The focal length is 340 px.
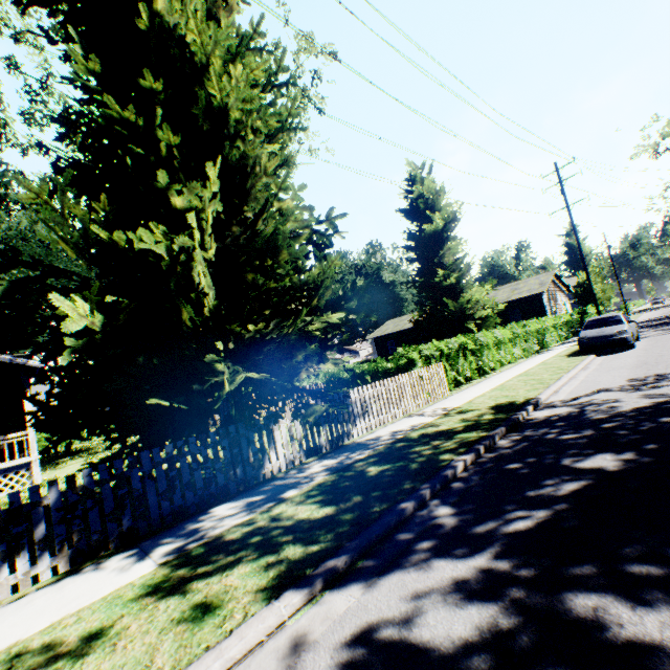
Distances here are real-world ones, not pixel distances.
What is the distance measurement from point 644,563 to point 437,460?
123 inches

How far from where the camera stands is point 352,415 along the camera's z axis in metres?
8.83

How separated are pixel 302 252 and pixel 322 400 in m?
4.14

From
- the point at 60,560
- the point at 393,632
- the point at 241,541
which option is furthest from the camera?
the point at 60,560

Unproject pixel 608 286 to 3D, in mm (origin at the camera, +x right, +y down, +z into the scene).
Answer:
(36722, -6530, 44938)

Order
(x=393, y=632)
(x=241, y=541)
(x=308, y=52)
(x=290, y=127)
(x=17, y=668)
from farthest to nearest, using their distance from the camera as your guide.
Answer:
(x=308, y=52) → (x=290, y=127) → (x=241, y=541) → (x=17, y=668) → (x=393, y=632)

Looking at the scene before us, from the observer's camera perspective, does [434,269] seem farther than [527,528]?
Yes

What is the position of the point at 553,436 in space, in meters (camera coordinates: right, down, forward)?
(3.85, 1.78, 5.91)

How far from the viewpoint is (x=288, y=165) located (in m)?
9.27

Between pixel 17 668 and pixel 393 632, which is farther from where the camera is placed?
pixel 17 668

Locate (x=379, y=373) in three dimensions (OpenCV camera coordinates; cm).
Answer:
(160, 137, 1202)

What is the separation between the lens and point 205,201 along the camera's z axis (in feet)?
20.3

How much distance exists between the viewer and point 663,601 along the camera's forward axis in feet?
7.39

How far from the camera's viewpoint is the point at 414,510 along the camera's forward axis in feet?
13.9

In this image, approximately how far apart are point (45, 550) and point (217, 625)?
3342 mm

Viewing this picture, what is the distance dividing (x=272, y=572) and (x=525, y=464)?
151 inches

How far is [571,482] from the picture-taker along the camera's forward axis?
414cm

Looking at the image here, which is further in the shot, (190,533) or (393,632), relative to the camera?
(190,533)

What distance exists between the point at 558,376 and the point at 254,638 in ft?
38.3

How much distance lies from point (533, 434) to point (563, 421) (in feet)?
3.10

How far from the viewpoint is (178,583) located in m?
3.57

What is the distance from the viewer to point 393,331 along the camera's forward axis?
41.2 m

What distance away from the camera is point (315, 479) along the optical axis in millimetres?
5980
